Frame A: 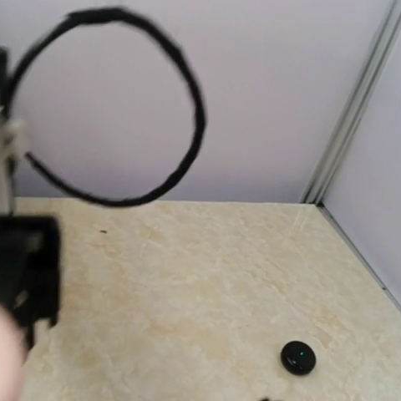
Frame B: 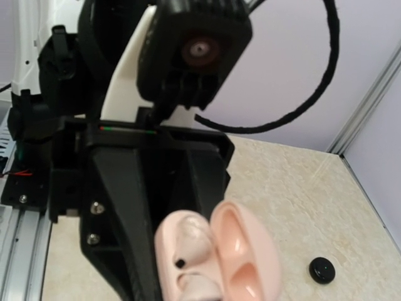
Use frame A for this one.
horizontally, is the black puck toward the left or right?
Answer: right
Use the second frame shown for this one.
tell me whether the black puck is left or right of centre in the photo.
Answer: right
